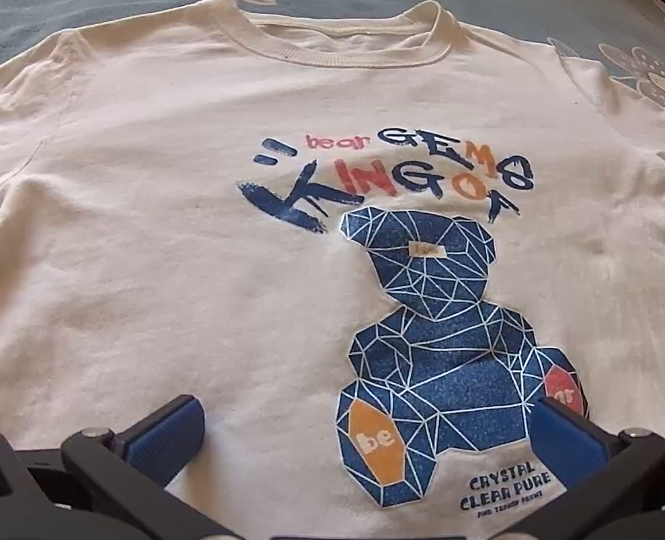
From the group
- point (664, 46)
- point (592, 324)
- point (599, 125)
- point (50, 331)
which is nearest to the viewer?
point (50, 331)

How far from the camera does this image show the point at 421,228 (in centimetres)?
21.4

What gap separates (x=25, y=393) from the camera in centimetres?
14.5

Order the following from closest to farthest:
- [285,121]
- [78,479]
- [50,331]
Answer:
[78,479] < [50,331] < [285,121]

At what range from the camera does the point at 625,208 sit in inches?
10.13

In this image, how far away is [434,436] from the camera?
6.30 inches

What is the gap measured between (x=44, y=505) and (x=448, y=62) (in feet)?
1.068

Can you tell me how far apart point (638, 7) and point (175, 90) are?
0.704 meters

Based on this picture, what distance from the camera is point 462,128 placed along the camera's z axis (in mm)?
264

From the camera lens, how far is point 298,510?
13.8 centimetres

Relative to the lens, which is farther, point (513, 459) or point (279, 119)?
point (279, 119)

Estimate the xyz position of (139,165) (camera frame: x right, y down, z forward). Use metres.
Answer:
(-0.088, -0.047, 0.213)

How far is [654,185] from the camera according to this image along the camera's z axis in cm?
27.3

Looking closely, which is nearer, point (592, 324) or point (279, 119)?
point (592, 324)

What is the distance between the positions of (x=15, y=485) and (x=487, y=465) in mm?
143

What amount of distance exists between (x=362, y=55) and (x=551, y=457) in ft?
0.839

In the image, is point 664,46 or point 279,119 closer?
point 279,119

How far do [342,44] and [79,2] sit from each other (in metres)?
0.211

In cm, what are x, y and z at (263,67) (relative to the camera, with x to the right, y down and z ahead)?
(-4.1, -11.7, 27.2)

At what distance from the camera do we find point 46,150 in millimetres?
210

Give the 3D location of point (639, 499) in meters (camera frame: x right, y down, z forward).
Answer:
(0.055, 0.041, 0.071)

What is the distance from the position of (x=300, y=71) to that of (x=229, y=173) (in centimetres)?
9.5

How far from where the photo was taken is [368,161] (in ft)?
0.759
